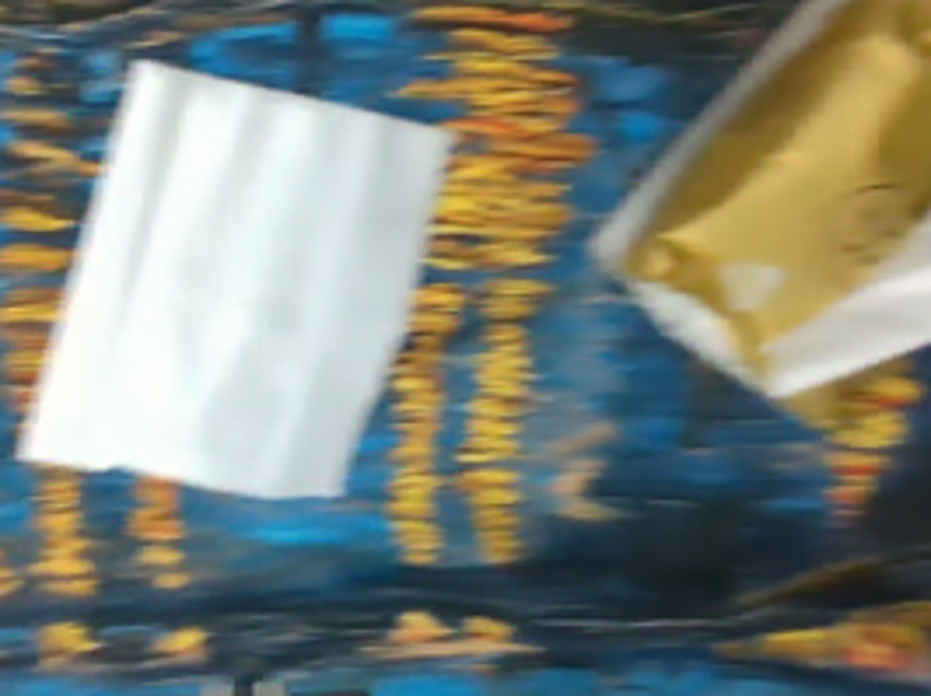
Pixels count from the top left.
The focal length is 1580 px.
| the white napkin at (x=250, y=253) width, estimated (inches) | 4.3 |
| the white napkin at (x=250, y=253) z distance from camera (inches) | 19.7 |
